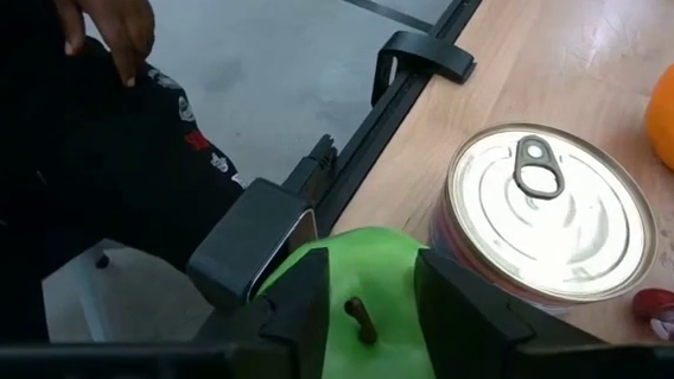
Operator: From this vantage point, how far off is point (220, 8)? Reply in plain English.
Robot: It's 1.615 m away.
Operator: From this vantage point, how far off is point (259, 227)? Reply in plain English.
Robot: It's 0.133 m away.
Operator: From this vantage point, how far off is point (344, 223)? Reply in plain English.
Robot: It's 0.195 m away.
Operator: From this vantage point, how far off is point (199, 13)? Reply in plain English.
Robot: It's 1.592 m away.
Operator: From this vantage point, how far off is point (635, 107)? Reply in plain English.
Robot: It's 0.256 m away.
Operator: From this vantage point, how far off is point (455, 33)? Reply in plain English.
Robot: It's 0.286 m away.
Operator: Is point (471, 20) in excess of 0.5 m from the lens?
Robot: Nope
